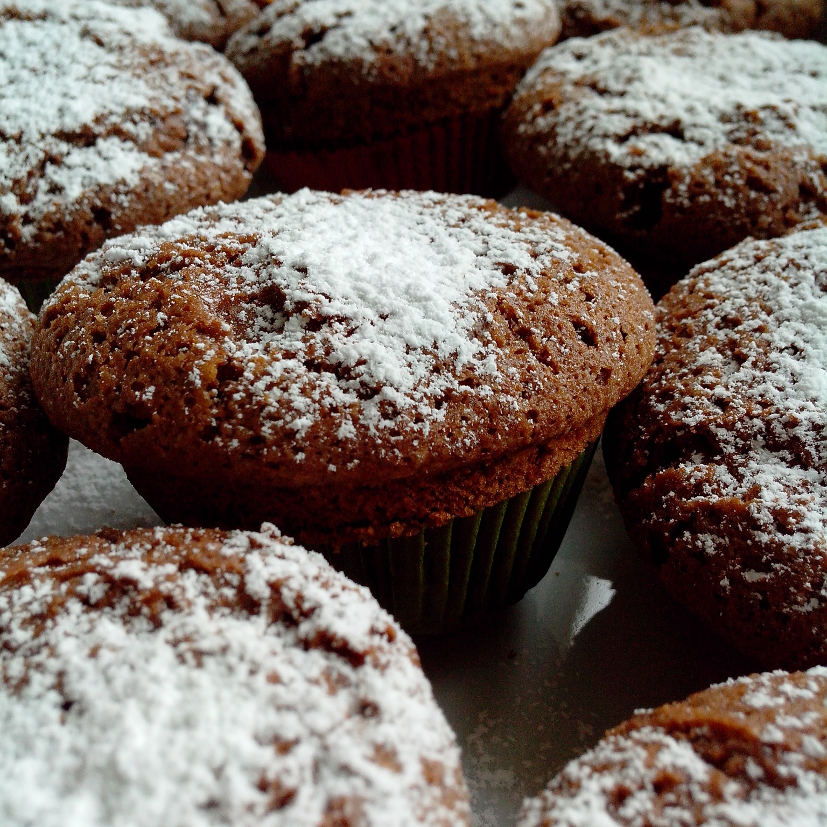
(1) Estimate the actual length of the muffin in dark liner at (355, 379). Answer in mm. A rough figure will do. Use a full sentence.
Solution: Based on the photo, the length of the muffin in dark liner at (355, 379) is estimated at 67 mm.
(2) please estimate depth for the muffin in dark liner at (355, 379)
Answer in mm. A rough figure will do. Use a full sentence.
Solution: The muffin in dark liner at (355, 379) lies at roughly 143 mm from the camera.
